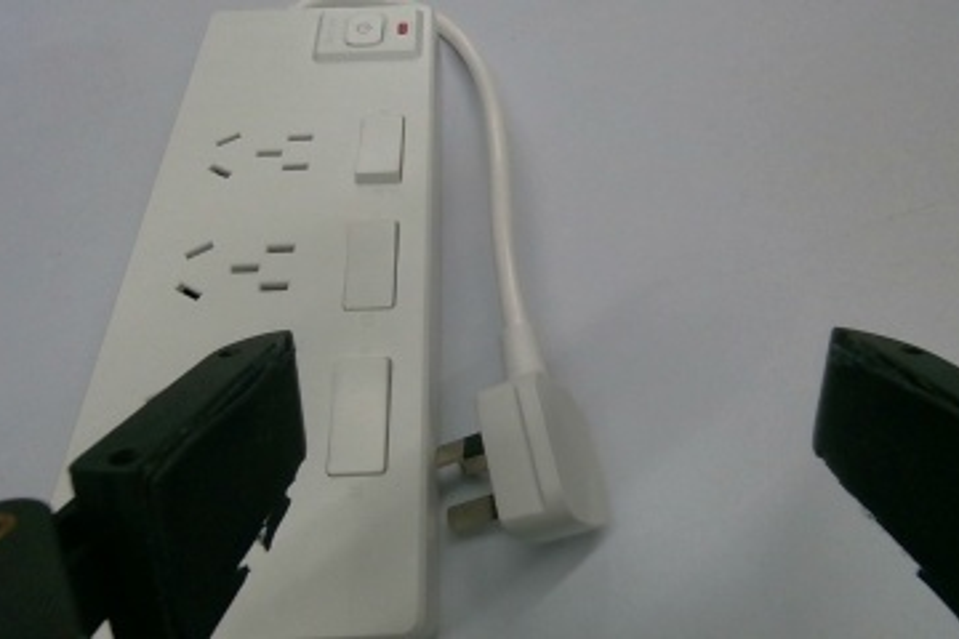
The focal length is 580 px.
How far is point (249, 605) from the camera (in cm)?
12.0
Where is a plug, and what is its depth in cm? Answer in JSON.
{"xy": [534, 451], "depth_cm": 12.7}
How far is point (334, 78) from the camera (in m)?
0.201
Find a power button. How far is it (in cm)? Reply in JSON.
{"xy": [363, 35], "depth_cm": 20.8}
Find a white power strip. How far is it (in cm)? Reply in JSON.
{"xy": [289, 235], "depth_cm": 16.7}
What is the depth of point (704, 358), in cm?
17.6
